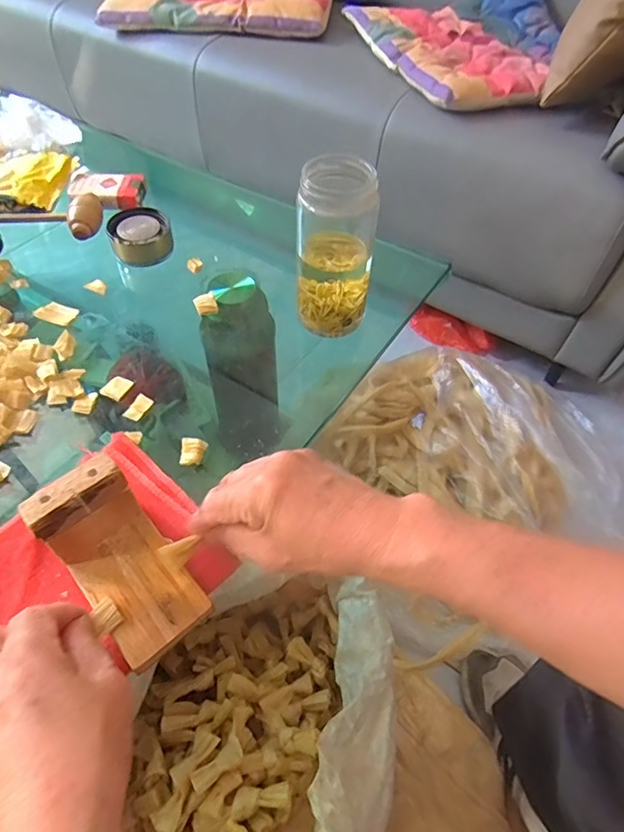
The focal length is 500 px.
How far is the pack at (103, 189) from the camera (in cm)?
62.9
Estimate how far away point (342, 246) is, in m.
0.430
